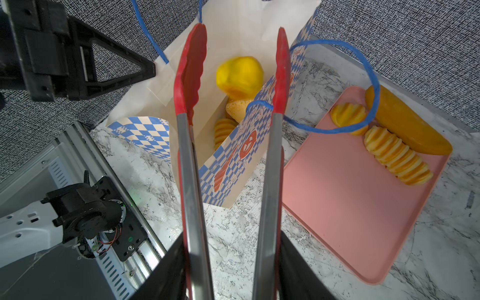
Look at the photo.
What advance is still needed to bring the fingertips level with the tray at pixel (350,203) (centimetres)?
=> 22 centimetres in the pointing direction.
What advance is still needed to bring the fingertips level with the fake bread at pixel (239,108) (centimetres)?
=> 30 centimetres in the pointing direction.
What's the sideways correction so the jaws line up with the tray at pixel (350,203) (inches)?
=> Around 11 inches to the right.
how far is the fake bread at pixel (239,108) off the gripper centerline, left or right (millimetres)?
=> I'd say 18 millimetres to the right.
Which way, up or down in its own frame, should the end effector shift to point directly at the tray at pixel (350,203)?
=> Shift down.
